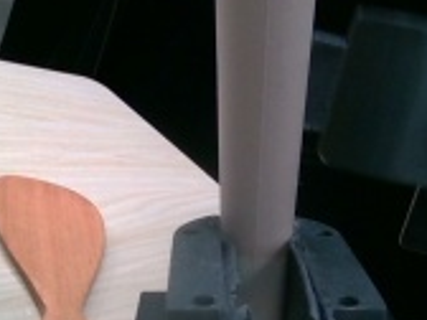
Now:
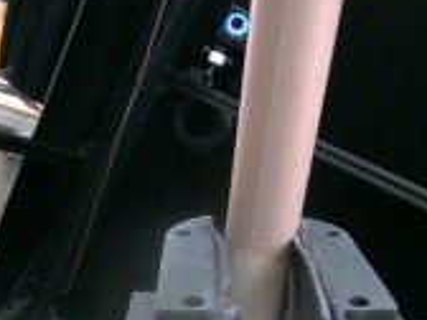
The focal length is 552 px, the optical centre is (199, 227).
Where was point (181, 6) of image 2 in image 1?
out of view
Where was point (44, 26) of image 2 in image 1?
out of view
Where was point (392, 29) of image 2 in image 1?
out of view
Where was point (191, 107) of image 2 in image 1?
out of view
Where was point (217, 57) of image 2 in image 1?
out of view
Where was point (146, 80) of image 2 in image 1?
out of view
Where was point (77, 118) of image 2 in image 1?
out of view
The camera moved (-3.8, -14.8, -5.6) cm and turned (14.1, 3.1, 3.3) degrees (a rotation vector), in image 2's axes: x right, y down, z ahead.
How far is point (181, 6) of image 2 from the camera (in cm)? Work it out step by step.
In image 1: out of view, so can't triangulate
Estimated depth ≈ 130.4 cm
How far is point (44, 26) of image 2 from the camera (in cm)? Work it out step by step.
In image 1: out of view, so can't triangulate
Estimated depth ≈ 184.3 cm
